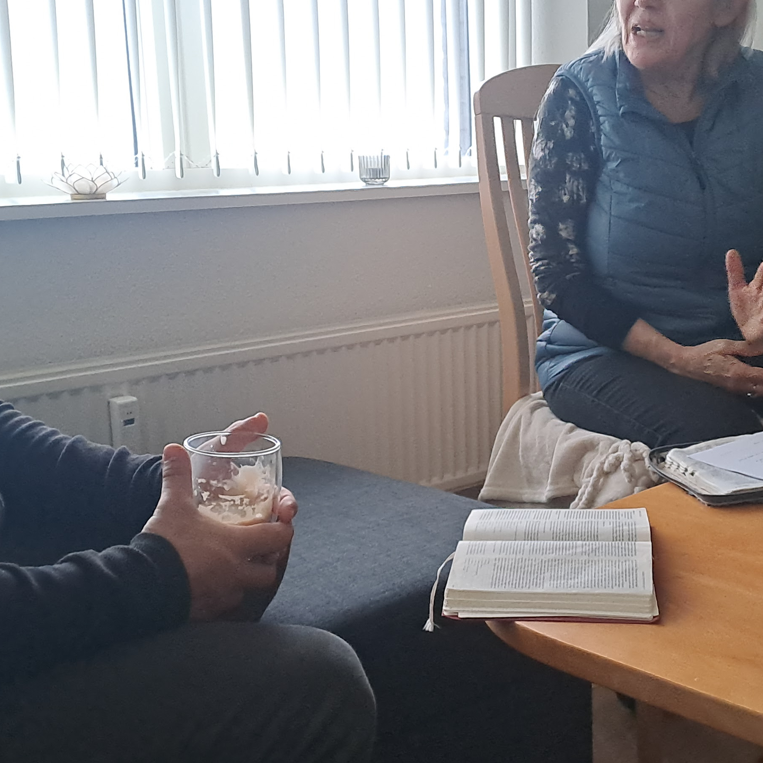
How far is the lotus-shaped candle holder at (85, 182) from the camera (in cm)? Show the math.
Edge pixels: (48, 178), (124, 178)
Physical size ≈ 13.9 cm
Apparent size = 124 - 48 = 76 px
Focal length ≈ 1050 px
Distance from the camera = focal length · physical size / apparent size = 1050 · 13.9 / 76 = 192.0 cm
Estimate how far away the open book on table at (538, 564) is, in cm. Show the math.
Edge pixels: (449, 568), (652, 566)
Physical size ≈ 17.9 cm
Apparent size = √((652 - 449)² + (568 - 566)²) = 203 px
Distance from the camera = focal length · physical size / apparent size = 1050 · 17.9 / 203 = 92.6 cm
